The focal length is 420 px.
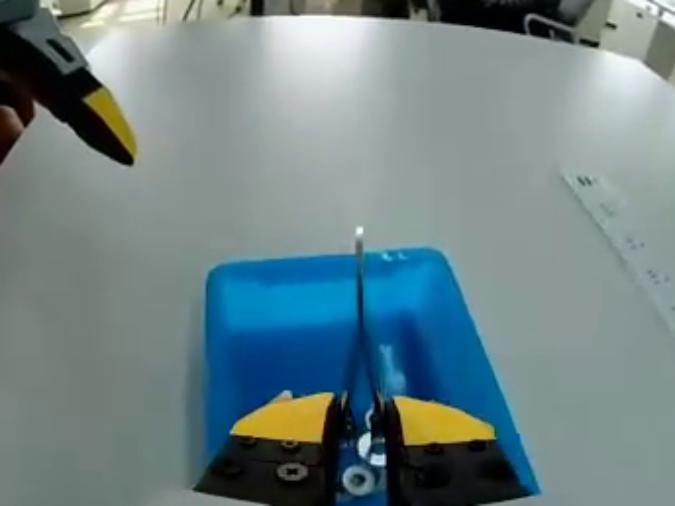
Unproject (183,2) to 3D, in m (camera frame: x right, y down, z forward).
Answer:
(-1.428, -2.184, 3.037)

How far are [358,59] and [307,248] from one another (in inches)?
13.47

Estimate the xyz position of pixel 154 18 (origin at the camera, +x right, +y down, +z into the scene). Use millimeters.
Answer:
(-1526, -1837, 2726)

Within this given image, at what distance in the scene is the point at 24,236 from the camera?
26.3 cm

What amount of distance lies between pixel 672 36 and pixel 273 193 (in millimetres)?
3021

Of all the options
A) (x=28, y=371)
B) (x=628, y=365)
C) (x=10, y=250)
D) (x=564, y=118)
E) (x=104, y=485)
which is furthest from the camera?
(x=564, y=118)

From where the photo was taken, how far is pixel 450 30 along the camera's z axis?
25.71 inches

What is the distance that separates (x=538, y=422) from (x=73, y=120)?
12.21 inches

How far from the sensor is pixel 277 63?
0.48m

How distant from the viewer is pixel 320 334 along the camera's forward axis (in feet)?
0.76

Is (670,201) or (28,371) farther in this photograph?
(670,201)

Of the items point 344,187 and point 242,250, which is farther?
point 344,187

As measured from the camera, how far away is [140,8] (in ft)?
9.65

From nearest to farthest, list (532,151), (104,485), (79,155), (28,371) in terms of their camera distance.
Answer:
(104,485) → (28,371) → (79,155) → (532,151)

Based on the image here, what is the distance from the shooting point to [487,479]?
2.73 inches

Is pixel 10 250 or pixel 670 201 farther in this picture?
pixel 670 201

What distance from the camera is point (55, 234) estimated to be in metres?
0.27

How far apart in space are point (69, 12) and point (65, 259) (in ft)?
13.79

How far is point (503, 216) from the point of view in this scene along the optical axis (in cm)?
31.5

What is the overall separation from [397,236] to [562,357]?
142 mm

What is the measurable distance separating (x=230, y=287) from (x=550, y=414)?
0.19 meters

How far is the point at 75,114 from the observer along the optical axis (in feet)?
0.62

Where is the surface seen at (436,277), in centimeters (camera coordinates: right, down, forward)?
(5.2, 1.3, 21.4)
